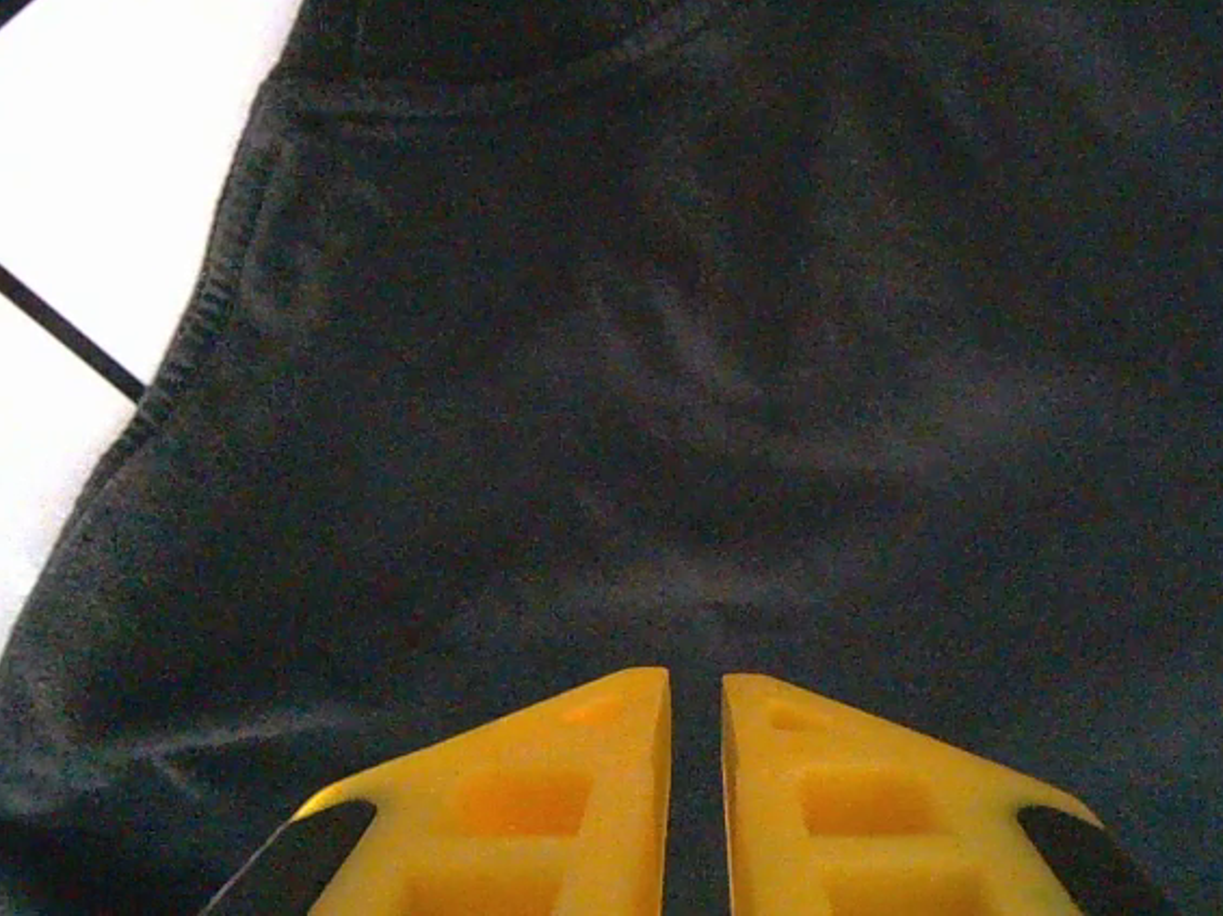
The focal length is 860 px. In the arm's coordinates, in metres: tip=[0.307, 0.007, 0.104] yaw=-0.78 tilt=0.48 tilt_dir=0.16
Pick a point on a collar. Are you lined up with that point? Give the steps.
Collar: at (581, 29)
Where the gripper would land: (565, 526)
Offset right in the picture ≈ 0.003 m
Offset up in the picture ≈ 0.103 m
Picture right, in the arm's axes = (cos(yaw), sin(yaw)) = (cos(-0.78), sin(-0.78)) = (0.711, -0.703)
Picture up, in the arm's axes = (-sin(yaw), cos(yaw)) = (0.703, 0.711)
Move = offset right × picture right + offset up × picture up = 0.003 × (0.711, -0.703) + 0.103 × (0.703, 0.711) = (0.075, 0.071) m
Target = tip + move = (0.307, 0.007) + (0.075, 0.071) = (0.382, 0.078) m
Length of the move = √(0.075² + 0.071²) = 0.103 m
Lined up (within 0.02 m)? 0.103 ≥ 0.02, so no
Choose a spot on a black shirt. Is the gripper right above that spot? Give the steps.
Black shirt: at (862, 310)
Where the gripper would land: (565, 526)
Offset right in the picture ≈ 0.067 m
Offset up in the picture ≈ 0.046 m
Picture right, in the arm's axes = (cos(yaw), sin(yaw)) = (cos(-0.78), sin(-0.78)) = (0.711, -0.703)
Picture up, in the arm's axes = (-sin(yaw), cos(yaw)) = (0.703, 0.711)
Move = offset right × picture right + offset up × picture up = 0.067 × (0.711, -0.703) + 0.046 × (0.703, 0.711) = (0.080, -0.014) m
Target = tip + move = (0.307, 0.007) + (0.080, -0.014) = (0.387, -0.007) m
Length of the move = √(0.080² + (-0.014)²) = 0.081 m
Lined up (within 0.02 m)? 0.081 ≥ 0.02, so no
